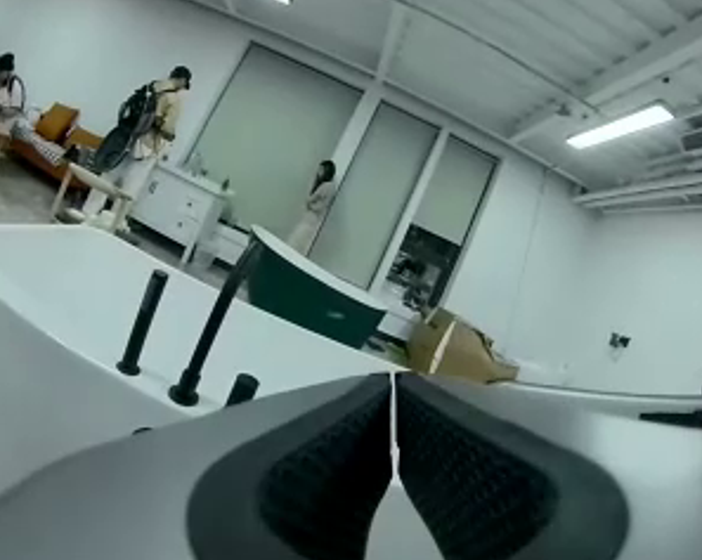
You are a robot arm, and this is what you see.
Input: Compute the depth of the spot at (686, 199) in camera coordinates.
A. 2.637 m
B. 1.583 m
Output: A
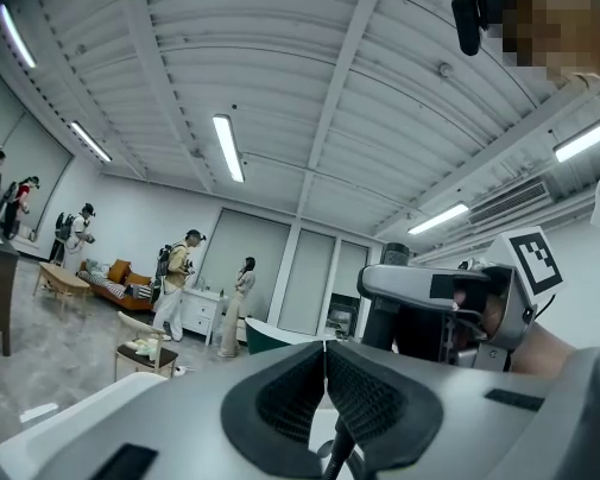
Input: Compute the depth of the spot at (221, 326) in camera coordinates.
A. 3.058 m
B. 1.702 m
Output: A
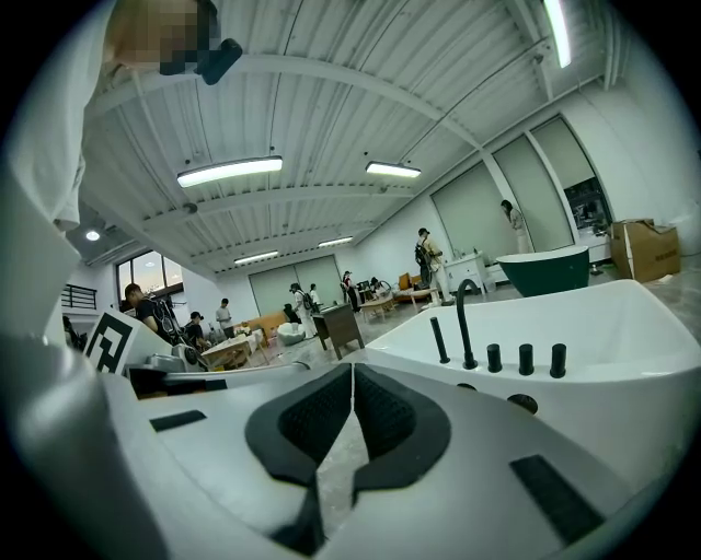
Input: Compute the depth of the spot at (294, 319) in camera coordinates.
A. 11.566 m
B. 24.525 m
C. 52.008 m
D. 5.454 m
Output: D
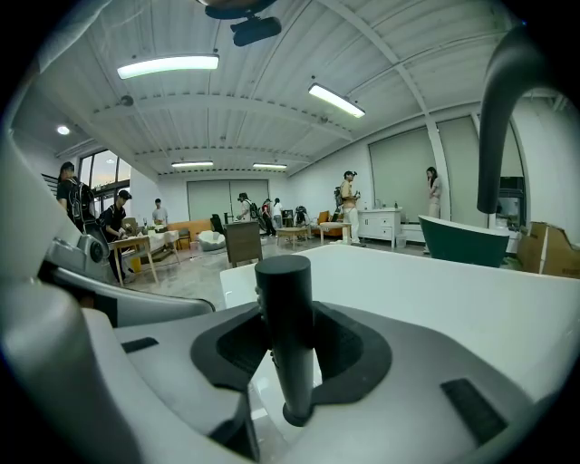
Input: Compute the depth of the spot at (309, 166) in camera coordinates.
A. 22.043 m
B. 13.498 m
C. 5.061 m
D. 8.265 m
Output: C
